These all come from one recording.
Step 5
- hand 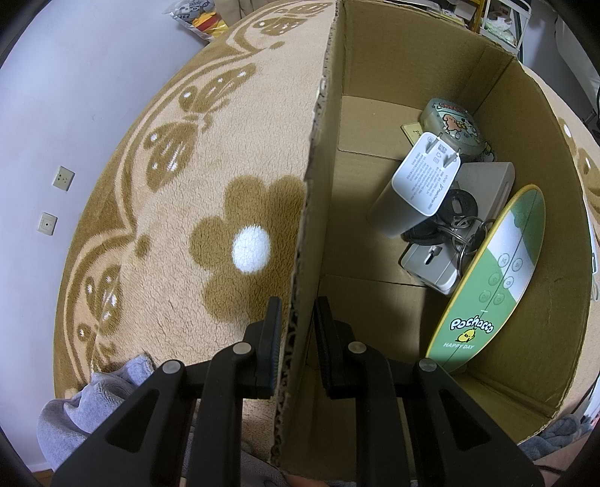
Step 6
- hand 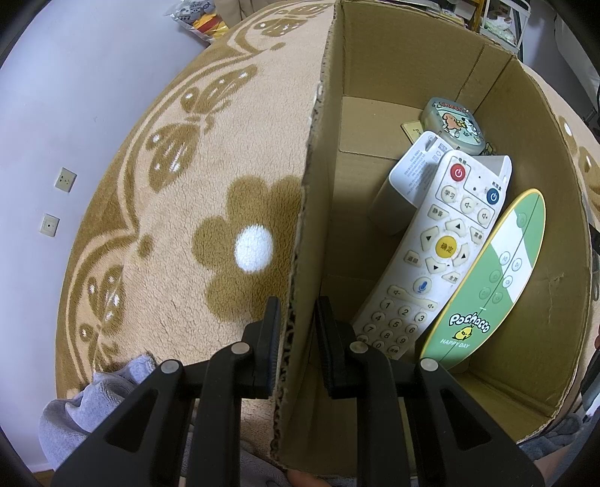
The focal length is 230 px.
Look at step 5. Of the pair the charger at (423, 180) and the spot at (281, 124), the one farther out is the spot at (281, 124).
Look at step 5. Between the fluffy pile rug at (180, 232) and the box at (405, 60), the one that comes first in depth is the box.
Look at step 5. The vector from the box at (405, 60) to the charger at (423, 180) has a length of 113mm.
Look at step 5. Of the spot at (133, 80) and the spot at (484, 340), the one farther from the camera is the spot at (133, 80).
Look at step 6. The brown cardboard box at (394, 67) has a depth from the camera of 135mm.
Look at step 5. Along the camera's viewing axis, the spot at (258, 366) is 71mm out.
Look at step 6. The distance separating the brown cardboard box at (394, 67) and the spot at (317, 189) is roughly 158mm.
